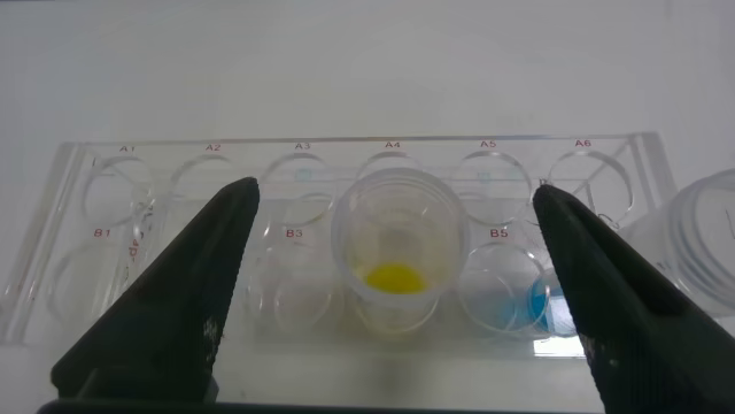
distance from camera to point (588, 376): 174 millimetres.
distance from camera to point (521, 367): 178 millimetres.
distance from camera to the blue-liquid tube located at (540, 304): 159 millimetres.
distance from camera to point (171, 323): 72 millimetres.
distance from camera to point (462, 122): 233 millimetres.
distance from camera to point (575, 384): 173 millimetres.
